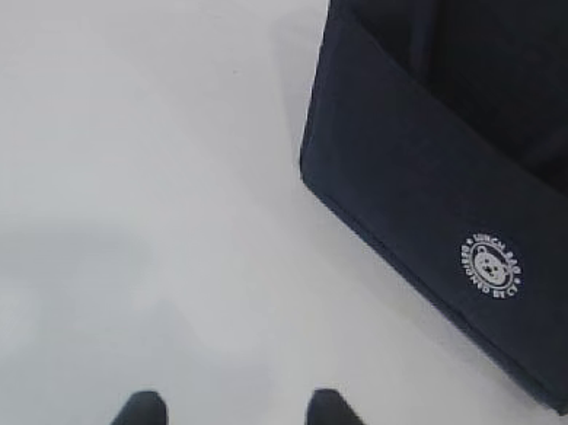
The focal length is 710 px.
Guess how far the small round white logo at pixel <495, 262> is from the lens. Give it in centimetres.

24.4 cm

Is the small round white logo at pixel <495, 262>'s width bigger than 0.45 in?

yes

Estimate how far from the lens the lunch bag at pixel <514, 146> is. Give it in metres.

0.224 m

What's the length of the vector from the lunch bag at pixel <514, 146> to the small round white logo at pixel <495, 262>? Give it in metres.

0.041 m

